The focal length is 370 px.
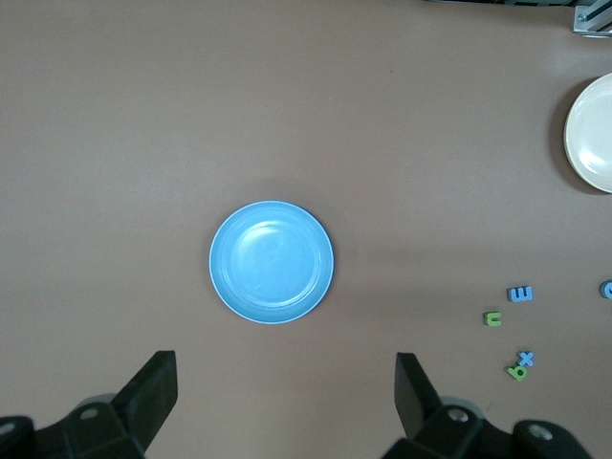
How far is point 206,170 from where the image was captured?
1.997ft

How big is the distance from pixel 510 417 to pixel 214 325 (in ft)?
1.784

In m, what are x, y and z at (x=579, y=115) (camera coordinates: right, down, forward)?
(0.449, -0.196, 0.609)

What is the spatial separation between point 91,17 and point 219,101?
0.792ft

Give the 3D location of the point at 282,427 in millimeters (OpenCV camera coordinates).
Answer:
(-46, 336, 638)

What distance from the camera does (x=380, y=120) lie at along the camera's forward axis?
24.16 inches

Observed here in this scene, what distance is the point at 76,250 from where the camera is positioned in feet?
2.000

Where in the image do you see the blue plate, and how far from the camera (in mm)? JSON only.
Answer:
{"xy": [273, 261], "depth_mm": 615}

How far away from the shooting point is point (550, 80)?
620mm

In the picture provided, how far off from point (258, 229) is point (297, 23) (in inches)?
13.43

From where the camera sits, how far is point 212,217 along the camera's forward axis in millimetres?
613

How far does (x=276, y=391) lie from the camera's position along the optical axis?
2.080ft

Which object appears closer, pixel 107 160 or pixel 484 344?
pixel 107 160

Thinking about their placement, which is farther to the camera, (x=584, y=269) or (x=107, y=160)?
(x=584, y=269)

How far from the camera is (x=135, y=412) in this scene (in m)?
0.117

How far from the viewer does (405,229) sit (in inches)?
24.62

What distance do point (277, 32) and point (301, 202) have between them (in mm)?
279
